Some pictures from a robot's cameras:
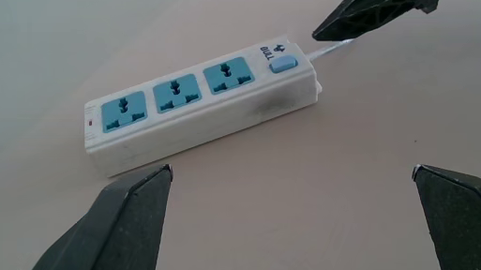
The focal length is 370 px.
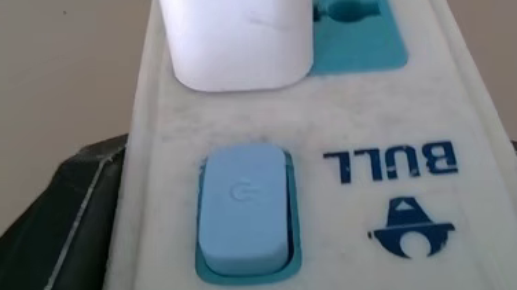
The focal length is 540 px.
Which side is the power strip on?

right

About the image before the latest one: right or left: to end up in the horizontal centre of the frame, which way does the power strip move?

right

